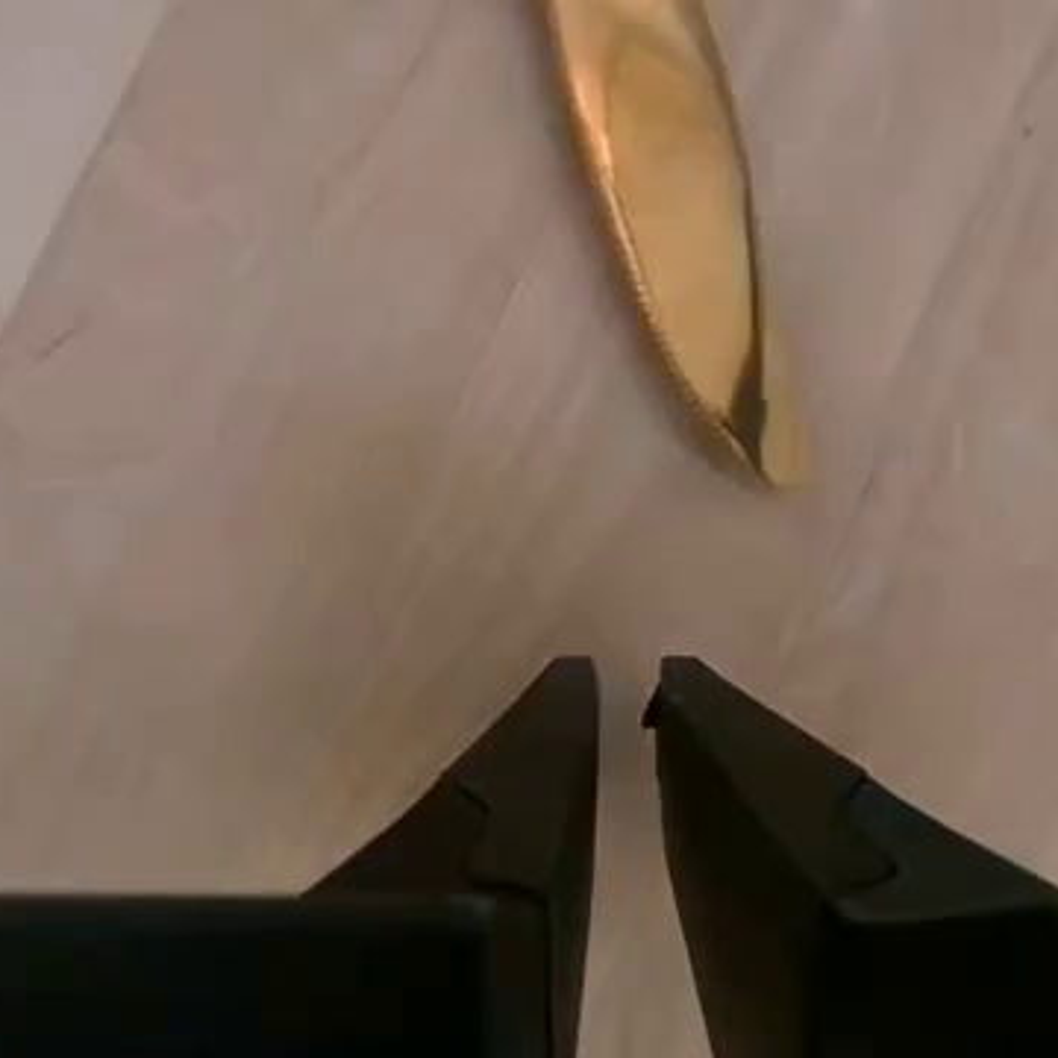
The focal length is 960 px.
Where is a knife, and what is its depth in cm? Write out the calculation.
Location: (639, 57)
Endpoints: (617, 255), (753, 220)
Size in pixels = sqrt((753 - 617)**2 + (255 - 220)**2) = 140 px
True size ~ 1.6 cm
Distance = focal length * true size / size in pixels = 960 * 1.6 / 140 = 11.0 cm
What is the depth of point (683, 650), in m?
0.116
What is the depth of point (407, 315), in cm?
10.8
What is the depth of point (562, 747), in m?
0.079
